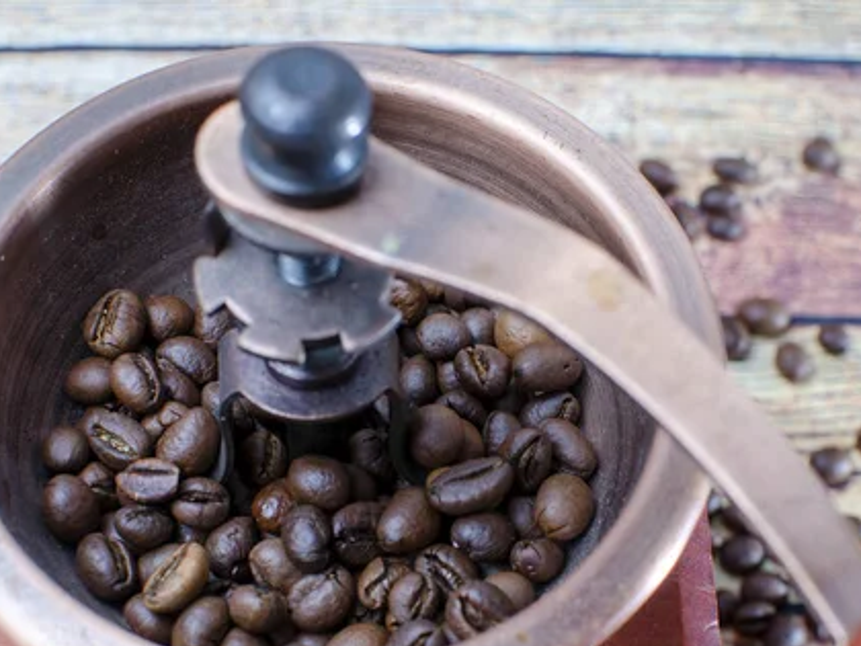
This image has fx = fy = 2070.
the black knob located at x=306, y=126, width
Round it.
2 cm
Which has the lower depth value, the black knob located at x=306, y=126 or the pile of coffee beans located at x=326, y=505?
The black knob is nearer the lens.
